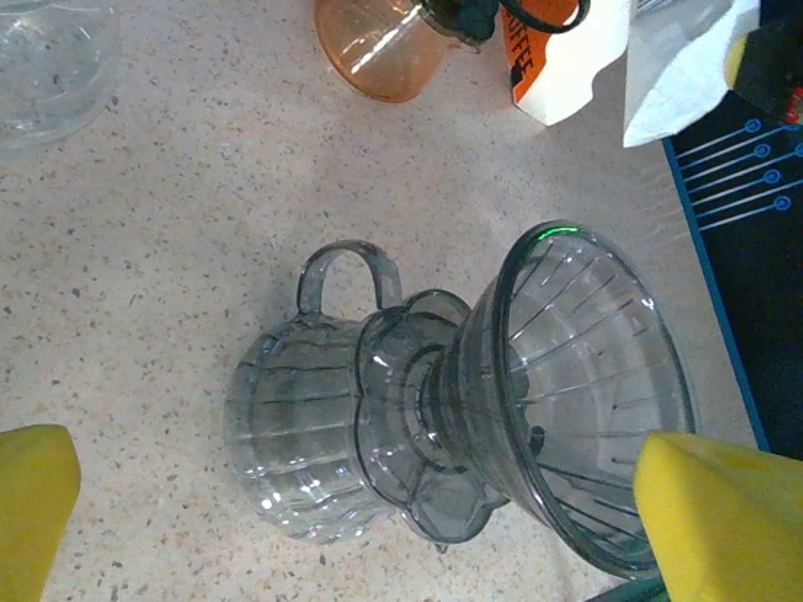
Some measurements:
Q: Does the grey dripper need moving right or left to be centred horizontally in the frame? Answer in JSON.
A: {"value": "left"}
Q: The grey ribbed server stays put; if you carried the grey dripper there, would you move it right or left across the image? Answer in JSON.
A: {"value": "left"}
